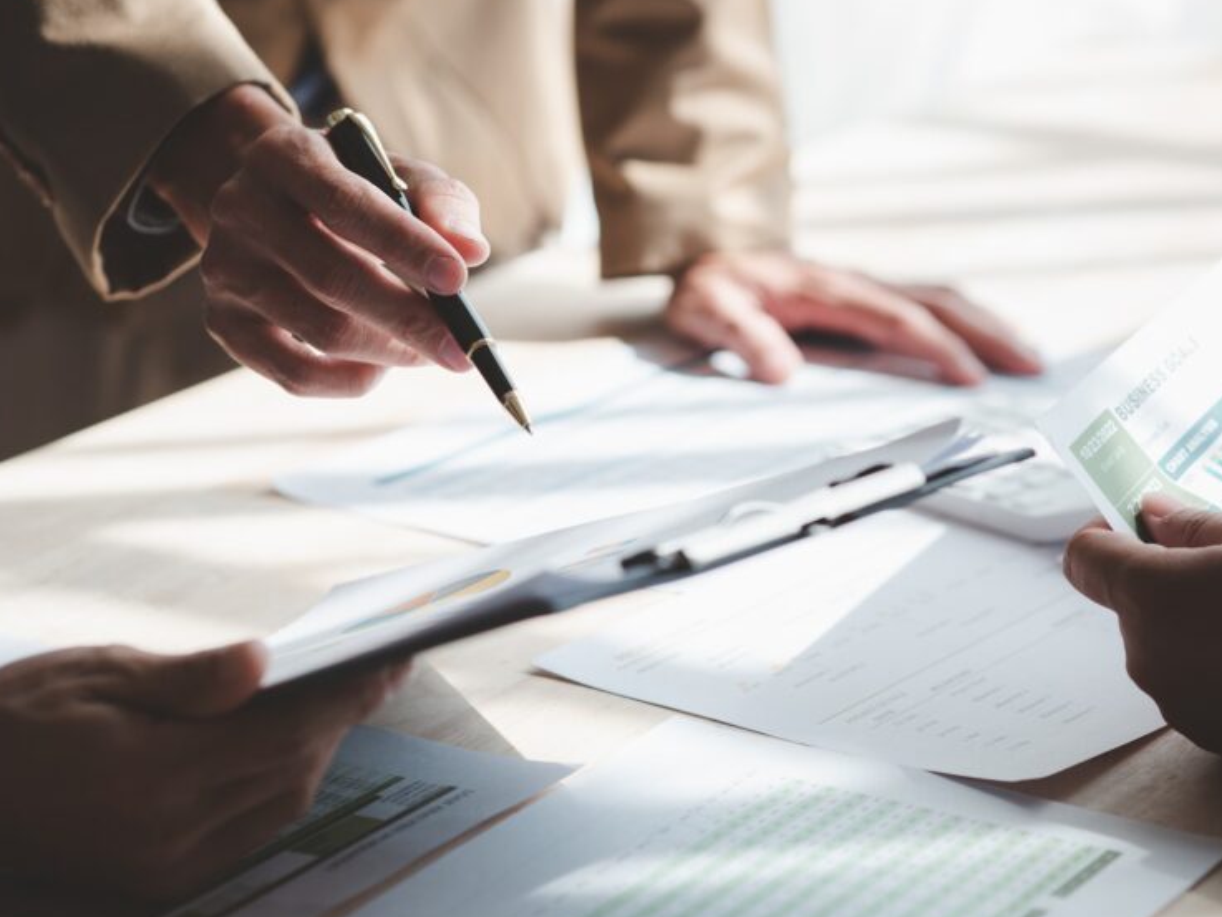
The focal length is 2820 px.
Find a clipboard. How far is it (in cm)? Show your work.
Location: (637, 554)
Opposite edges: (271, 664), (1032, 453)
Size in the image = √((1032 - 271)² + (664 - 453)²) = 790 px
Physical size ≈ 26.3 cm
Distance = focal length × physical size / size in the image = 2820 × 26.3 / 790 = 93.9 cm
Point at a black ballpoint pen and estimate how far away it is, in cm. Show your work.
Location: (450, 309)
Opposite edges: (337, 111), (531, 431)
Size in the image = √((531 - 337)² + (431 - 111)²) = 374 px
Physical size ≈ 14.9 cm
Distance = focal length × physical size / size in the image = 2820 × 14.9 / 374 = 112.3 cm
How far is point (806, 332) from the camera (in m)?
1.395
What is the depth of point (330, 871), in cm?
91.4
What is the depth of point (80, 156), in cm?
124.1
